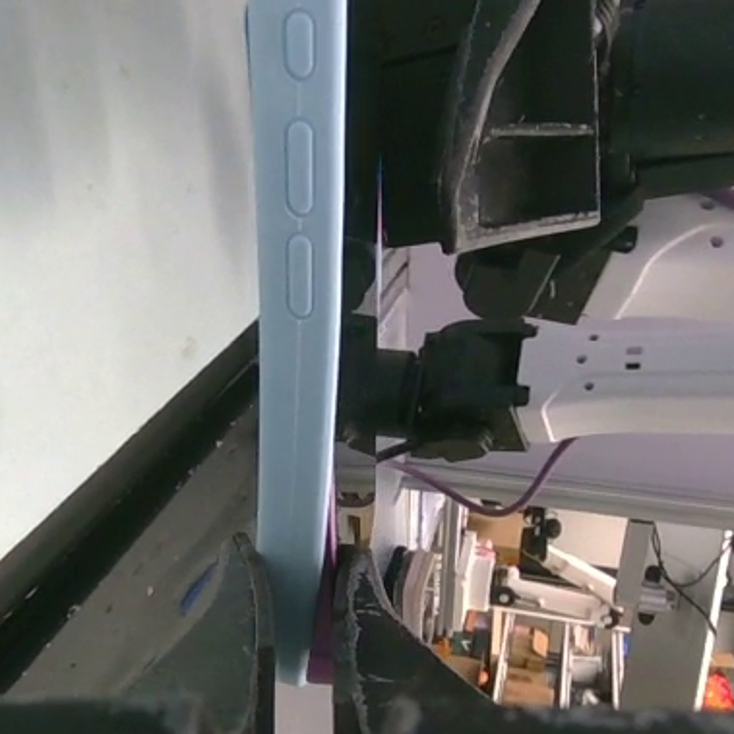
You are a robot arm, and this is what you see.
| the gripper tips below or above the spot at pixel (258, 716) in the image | above |
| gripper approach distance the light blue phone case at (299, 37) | 0.9 centimeters |
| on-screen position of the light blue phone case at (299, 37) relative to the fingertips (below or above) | above |
